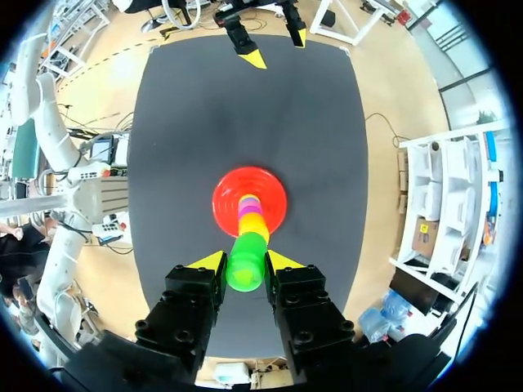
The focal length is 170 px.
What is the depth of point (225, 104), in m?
0.391
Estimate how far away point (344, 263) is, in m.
0.425
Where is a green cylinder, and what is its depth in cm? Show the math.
Pixel: (246, 263)
Opposite edges: (228, 258), (264, 264)
Size in the image = sqrt((264 - 228)^2 + (264 - 258)^2) = 36 px
Real size: about 2.3 cm
Depth = focal length * real size / size in the image = 170 * 2.3 / 36 = 10.9 cm
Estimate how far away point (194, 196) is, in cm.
40.0
